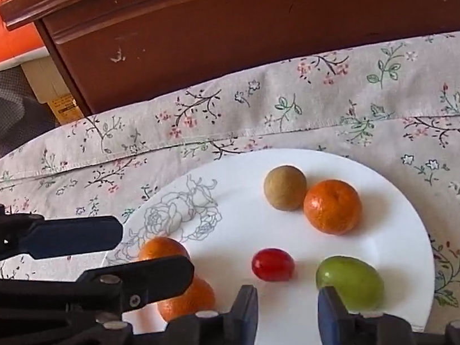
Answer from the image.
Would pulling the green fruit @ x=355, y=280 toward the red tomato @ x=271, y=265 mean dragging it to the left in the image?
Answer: yes
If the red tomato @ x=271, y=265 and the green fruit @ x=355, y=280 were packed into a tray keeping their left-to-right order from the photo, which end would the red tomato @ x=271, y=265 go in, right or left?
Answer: left
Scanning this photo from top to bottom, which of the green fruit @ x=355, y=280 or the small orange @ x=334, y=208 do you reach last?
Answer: the green fruit
